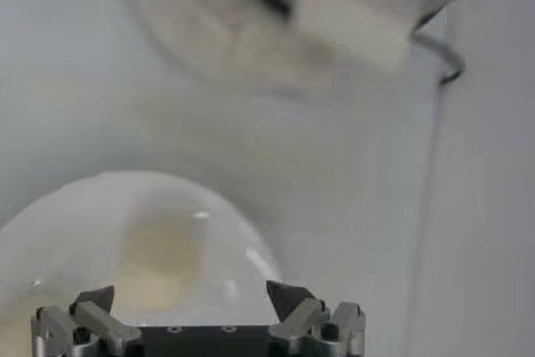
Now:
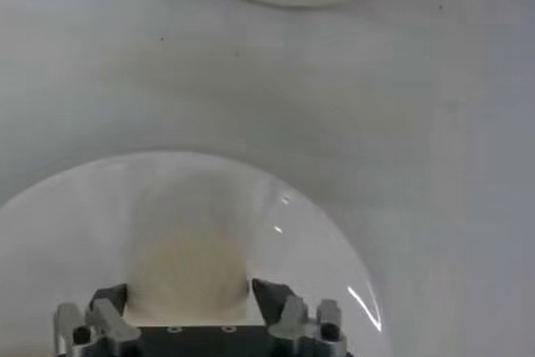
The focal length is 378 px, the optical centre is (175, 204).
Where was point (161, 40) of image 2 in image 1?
[157, 101]
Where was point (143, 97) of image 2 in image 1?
[141, 136]
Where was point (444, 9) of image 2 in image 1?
[343, 104]
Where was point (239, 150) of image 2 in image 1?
[200, 178]
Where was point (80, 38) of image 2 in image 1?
[106, 94]
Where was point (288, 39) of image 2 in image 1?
[239, 111]
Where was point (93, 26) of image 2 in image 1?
[115, 87]
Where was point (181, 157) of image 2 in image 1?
[162, 178]
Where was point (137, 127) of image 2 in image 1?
[135, 155]
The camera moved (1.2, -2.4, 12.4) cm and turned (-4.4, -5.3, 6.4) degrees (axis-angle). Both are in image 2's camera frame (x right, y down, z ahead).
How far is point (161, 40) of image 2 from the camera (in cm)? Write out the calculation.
Same point in image 1: (157, 101)
Lens distortion: small
With the camera's turn undone = (157, 101) rotated by (4.4, 5.3, -6.4) degrees = (179, 70)
Disparity in y = 70 - 40 = 30 px
Pixels from centre = 70 - 204 = -134 px
Depth = (focal length · move down - pixels from centre · move ahead) / disparity = (378 · (-2.4) - (-134) · 12.4) / 30 = (-907.2 - (-1661.6)) / 30 = 754.4 / 30 = 25.1 cm
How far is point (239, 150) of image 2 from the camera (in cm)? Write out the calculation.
Same point in image 1: (200, 178)
Lens distortion: small
With the camera's turn undone = (200, 178) rotated by (4.4, 5.3, -6.4) degrees = (231, 144)
Disparity in x = 231 - 239 = -8 px, too small to triangulate
Depth ≈ 25.6 cm
